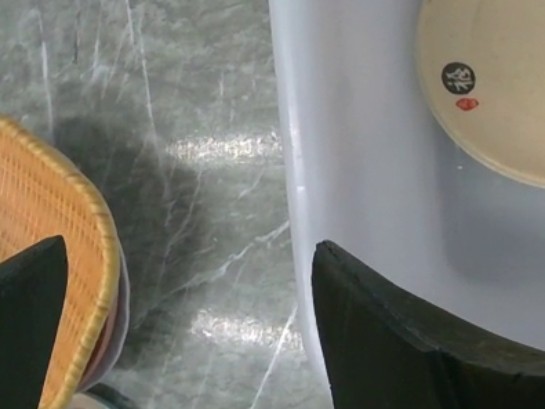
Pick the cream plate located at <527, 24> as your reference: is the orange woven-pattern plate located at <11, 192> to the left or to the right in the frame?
Left.
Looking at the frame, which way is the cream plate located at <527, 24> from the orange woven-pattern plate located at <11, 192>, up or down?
Up.
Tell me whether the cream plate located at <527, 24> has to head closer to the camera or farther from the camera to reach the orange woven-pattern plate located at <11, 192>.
Farther.
